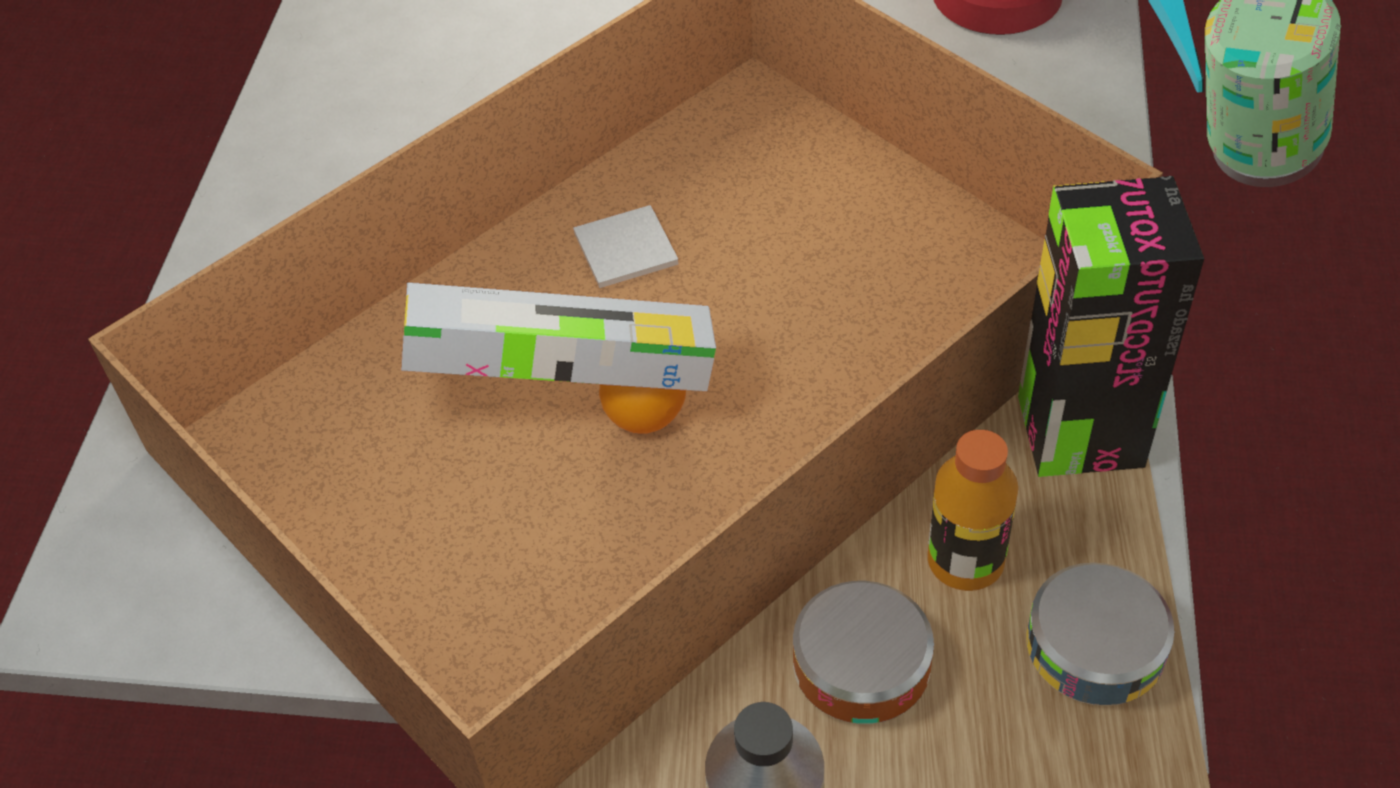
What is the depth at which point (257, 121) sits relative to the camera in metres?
1.349

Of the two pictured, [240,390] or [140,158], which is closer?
[240,390]

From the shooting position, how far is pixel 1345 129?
2186 millimetres

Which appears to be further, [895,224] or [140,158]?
[140,158]

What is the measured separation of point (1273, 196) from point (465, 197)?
1.305 metres

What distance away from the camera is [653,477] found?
1087 millimetres

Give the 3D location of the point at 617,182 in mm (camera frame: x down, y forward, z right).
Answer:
(-169, 1274, -66)

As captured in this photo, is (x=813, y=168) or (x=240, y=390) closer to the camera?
(x=240, y=390)

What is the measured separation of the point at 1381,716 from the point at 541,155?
3.420ft

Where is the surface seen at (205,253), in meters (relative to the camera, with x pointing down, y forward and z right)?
(-0.110, 1.251, -0.387)

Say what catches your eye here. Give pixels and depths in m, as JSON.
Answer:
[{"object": "can", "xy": [1099, 633], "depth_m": 0.958}]

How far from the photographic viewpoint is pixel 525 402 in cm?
113.4

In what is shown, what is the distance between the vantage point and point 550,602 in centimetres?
102.8

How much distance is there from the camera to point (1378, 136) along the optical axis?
217.4 centimetres

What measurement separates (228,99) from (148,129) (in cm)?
12.1

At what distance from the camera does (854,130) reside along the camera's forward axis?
1.300m

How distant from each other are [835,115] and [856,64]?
0.061m

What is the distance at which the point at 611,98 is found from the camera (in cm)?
126.3
